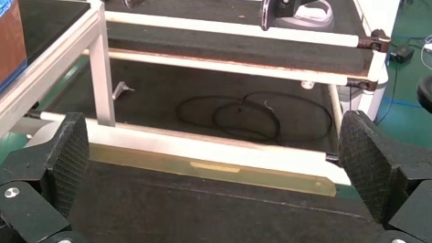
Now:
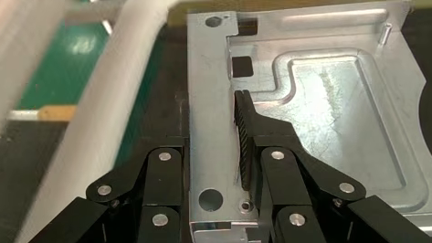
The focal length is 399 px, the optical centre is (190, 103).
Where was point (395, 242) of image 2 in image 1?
on the gripper
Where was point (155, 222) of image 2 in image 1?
on the gripper
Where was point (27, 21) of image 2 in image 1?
out of view
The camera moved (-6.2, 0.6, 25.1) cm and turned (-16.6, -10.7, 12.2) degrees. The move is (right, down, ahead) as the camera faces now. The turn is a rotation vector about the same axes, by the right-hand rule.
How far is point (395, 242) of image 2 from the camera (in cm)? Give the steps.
Match in image 1: it moves with the camera, so can't triangulate
Depth ~ 9.0 cm
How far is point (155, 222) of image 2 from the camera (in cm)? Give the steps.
Match in image 1: it moves with the camera, so can't triangulate
Depth ~ 9.6 cm
